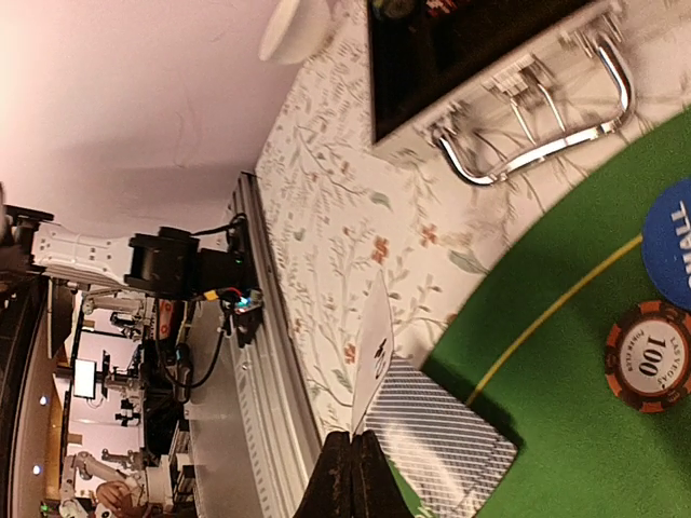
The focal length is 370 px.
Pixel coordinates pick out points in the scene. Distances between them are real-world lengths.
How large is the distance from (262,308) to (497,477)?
1.070 feet

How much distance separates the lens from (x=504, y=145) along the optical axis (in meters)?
0.17

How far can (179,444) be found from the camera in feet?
2.36

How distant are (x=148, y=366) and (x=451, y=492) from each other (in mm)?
3615

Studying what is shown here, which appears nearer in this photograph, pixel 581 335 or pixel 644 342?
pixel 644 342

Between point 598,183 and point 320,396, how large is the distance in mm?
247

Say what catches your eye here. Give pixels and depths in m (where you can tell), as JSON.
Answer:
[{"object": "blue disc", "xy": [672, 254]}, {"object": "face-down card", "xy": [437, 448], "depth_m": 0.160}]

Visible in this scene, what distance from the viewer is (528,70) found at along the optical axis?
141 mm

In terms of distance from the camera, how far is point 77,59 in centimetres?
39.5

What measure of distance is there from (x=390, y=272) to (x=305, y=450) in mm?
178

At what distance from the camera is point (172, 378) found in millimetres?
701

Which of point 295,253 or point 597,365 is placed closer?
point 597,365

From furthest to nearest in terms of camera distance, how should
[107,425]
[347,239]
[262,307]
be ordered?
[107,425] > [262,307] > [347,239]

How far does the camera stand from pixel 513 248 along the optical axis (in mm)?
161

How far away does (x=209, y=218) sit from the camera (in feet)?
2.22

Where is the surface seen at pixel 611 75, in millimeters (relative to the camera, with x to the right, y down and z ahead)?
(107, -74, 110)

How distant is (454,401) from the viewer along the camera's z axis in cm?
16.1

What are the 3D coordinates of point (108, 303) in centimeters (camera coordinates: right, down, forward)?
(-87.6, 17.1, 114.9)
